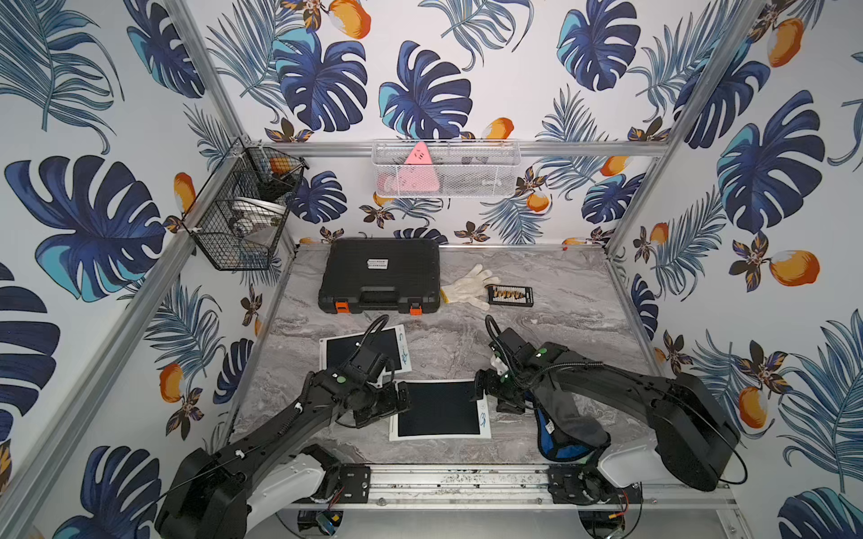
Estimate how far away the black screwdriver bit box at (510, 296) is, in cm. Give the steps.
Opposite edges: (486, 294), (534, 297)
Real size ≈ 15.2 cm
Size in pixels = √((534 - 486)² + (297 - 294)²) = 48 px
Focal length ≈ 340 px
Depth = focal length · real size / size in pixels = 340 · 15.2 / 48 = 107.7 cm
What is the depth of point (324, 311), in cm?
104.7
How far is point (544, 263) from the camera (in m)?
1.203
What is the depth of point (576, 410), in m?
0.852
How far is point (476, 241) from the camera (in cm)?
127.9
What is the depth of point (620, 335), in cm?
100.7
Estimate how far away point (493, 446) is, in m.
0.818
